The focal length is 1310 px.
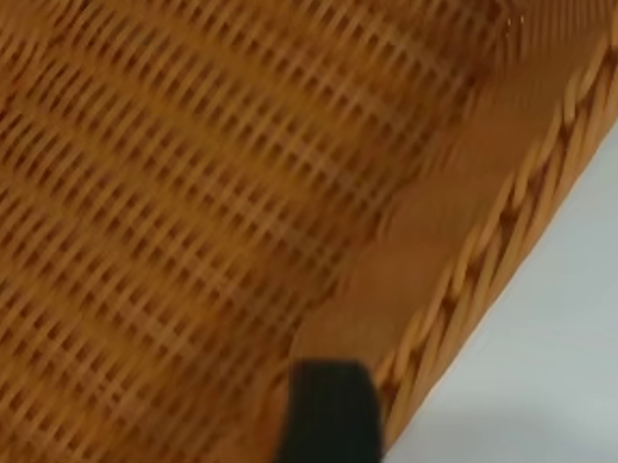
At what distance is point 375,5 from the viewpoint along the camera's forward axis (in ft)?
1.509

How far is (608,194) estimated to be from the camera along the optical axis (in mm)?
464

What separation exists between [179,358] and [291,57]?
0.112 m

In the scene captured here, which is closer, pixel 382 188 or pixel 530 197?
pixel 530 197

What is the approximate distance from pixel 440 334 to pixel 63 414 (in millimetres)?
176

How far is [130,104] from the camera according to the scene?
464 mm

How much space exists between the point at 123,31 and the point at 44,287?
0.096 metres

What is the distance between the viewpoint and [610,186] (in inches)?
18.27

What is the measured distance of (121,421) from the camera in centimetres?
45.4

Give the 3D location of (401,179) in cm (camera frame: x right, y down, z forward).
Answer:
(3.2, -1.8, 45.3)

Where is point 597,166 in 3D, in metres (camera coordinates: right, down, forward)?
(0.100, -0.023, 0.464)

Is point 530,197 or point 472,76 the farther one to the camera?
point 472,76

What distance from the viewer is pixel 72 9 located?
46.4 cm

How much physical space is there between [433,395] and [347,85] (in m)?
0.112

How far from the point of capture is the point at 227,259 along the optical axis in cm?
45.6

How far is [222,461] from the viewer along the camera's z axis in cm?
44.4

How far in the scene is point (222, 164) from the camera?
18.04 inches

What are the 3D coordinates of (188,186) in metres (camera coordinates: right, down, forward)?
(-0.042, -0.016, 0.458)

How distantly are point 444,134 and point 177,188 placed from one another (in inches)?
3.71

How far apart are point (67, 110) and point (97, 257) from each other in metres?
0.054

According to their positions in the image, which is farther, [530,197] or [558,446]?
[558,446]
